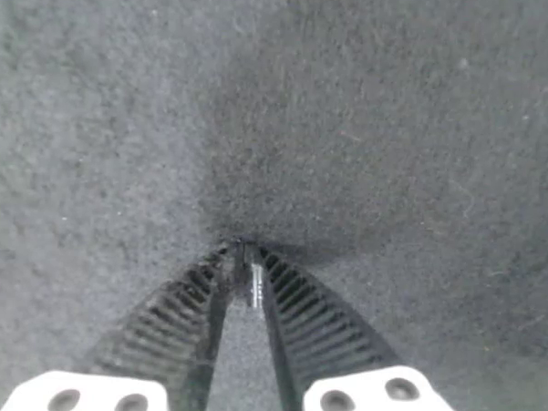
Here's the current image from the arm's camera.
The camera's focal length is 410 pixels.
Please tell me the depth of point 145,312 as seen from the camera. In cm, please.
9.4
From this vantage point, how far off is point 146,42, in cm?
9.7
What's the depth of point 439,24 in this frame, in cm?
9.0
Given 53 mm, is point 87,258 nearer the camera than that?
no
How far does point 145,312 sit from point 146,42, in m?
0.062
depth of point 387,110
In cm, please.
9.7
